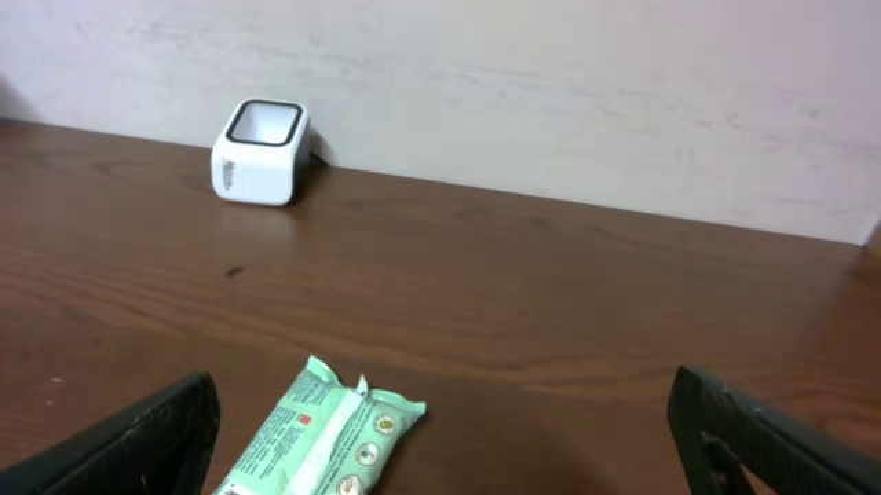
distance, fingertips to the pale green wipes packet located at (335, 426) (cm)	16.5
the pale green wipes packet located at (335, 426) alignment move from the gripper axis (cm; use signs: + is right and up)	-5.5, -11.6
